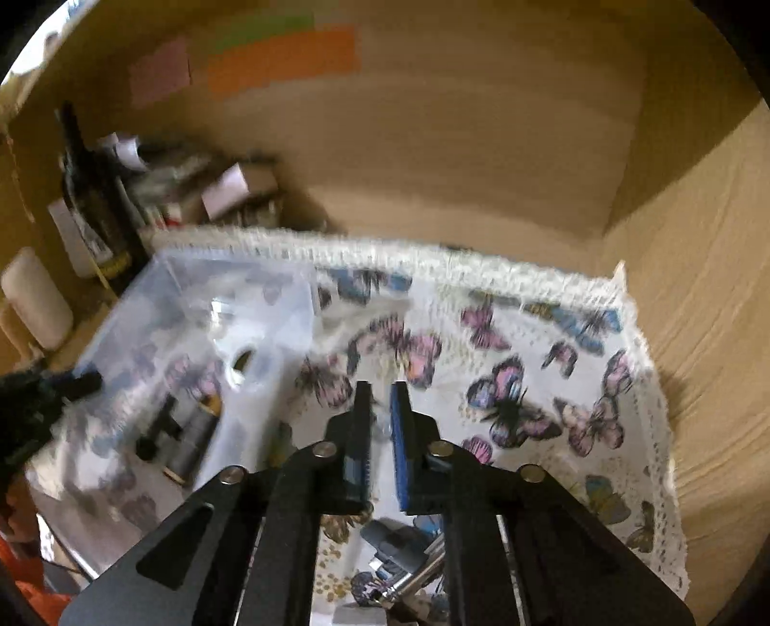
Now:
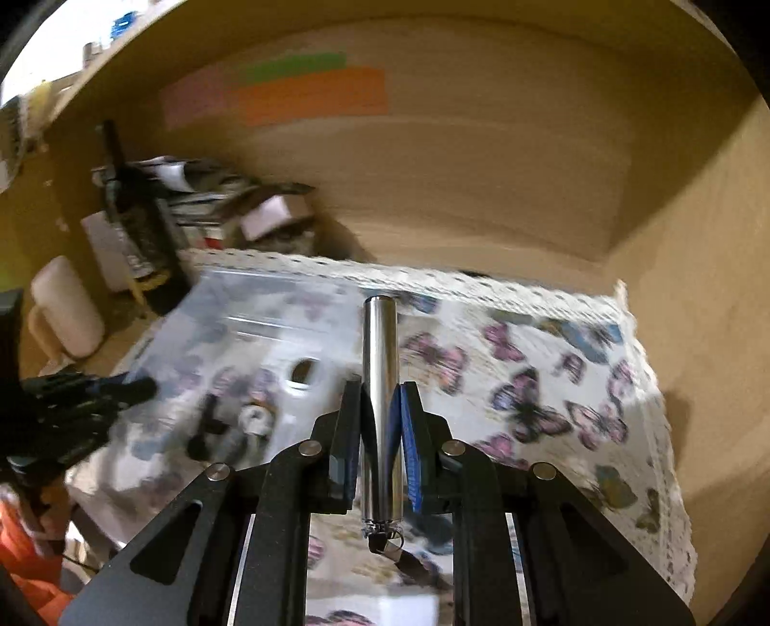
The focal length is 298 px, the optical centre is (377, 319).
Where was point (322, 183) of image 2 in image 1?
[288, 154]
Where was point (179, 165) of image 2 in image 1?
[135, 145]
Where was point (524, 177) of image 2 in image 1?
[511, 143]
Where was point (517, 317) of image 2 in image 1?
[500, 299]
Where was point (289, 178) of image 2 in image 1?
[254, 150]
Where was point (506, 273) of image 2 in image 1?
[489, 249]
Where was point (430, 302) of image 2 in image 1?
[402, 281]
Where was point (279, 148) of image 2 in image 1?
[243, 119]
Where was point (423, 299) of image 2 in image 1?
[394, 278]
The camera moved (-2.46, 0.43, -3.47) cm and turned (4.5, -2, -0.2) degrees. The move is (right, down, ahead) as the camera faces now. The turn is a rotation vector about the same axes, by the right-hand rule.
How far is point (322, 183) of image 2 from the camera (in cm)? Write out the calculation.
In image 1: (288, 154)
Lens distortion: too large to triangulate
Depth ~ 37.5 cm
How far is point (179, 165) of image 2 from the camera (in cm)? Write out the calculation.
In image 1: (135, 145)
Lens distortion: too large to triangulate
Depth ~ 26.4 cm
